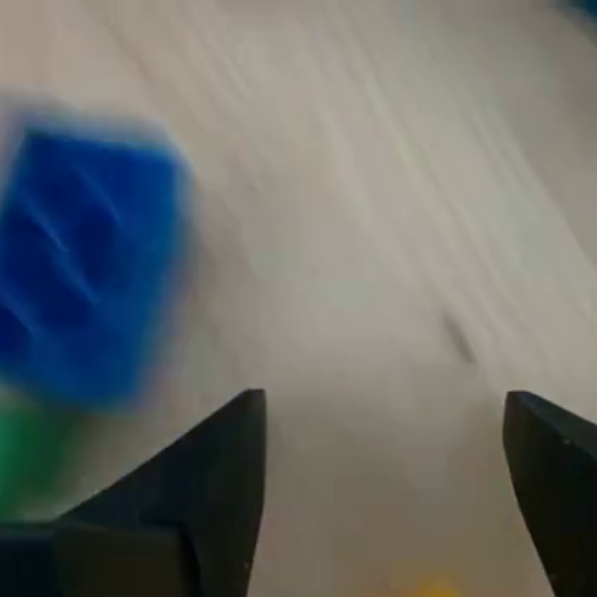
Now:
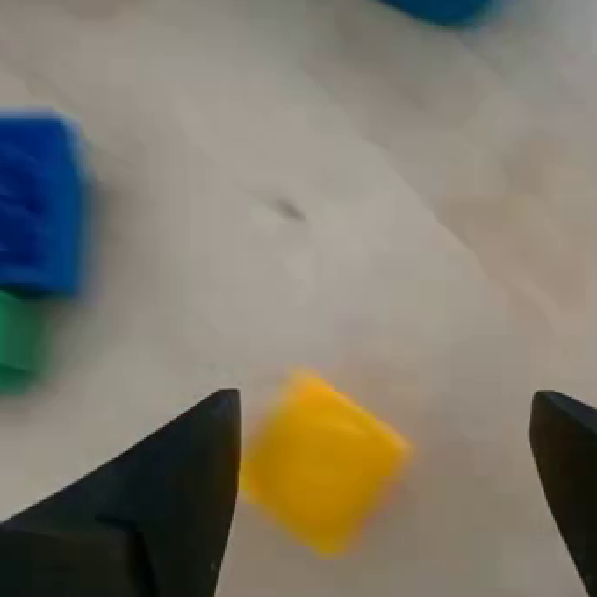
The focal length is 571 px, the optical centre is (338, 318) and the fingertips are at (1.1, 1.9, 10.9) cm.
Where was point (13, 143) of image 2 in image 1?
[94, 175]
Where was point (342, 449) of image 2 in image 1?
out of view
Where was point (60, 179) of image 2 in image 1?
[147, 248]
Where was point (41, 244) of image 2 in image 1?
[94, 337]
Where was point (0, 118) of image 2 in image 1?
[87, 136]
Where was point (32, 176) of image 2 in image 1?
[109, 231]
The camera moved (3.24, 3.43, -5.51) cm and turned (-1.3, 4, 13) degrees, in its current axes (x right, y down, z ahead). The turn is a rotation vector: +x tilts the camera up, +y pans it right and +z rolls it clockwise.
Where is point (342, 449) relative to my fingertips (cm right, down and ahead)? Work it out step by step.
Same point in image 1: out of view, so can't triangulate
Depth by eye ≈ 15.3 cm
Right of the camera = (x - centre x) · depth / focal length = (342 - 338) · 15.3 / 571 = 0.1 cm
Down from the camera = (y - centre y) · depth / focal length = (449 - 318) · 15.3 / 571 = 3.5 cm
From the fingertips = (right, down, depth) - fingertips = (0.1, 3.5, 15.3) - (1.1, 1.9, 10.9) = (-1.0, 1.6, 4.4) cm
Between the fingers? no
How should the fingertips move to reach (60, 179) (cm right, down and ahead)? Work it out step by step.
Same point in image 1: (147, 248)
Lens distortion: small
Without the rotation = (147, 248) rotated by (1.3, -4, -13) degrees = (89, 284)
Parallax in y = 284 - 179 = 105 px
Pixels from centre = 284 - 318 = -34 px
Depth = (focal length · move down - pixels from centre · move ahead) / parallax = (571 · 3.43 - (-34) · (-5.51)) / 105 = (1958.53 - 187.34) / 105 = 1771.19 / 105 = 16.9 cm
Right of the camera = (x - centre x) · depth / focal length = (60 - 338) · 16.9 / 571 = -8.2 cm
Down from the camera = (y - centre y) · depth / focal length = (179 - 318) · 16.9 / 571 = -4.1 cm
From the fingertips = (right, down, depth) - fingertips = (-8.2, -4.1, 16.9) - (1.1, 1.9, 10.9) = (-9.3, -6.0, 6.0) cm
Between the fingers? no
